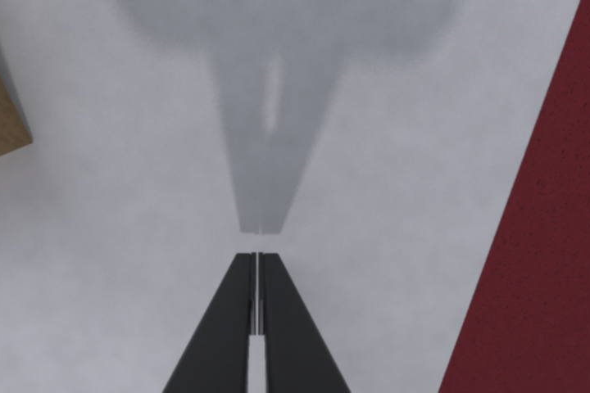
(1) left or right of the gripper, the spot at pixel (169, 38)?
Solution: left
(2) How much reach is still needed along the approach axis to get level with the spot at pixel (169, 38)? I need it in cm. Leave out the unit.
Solution: 1.1
(3) how much further forward from the fingertips to the spot at pixel (376, 264)
I need it in cm. Leave out the unit.
Solution: 1.3
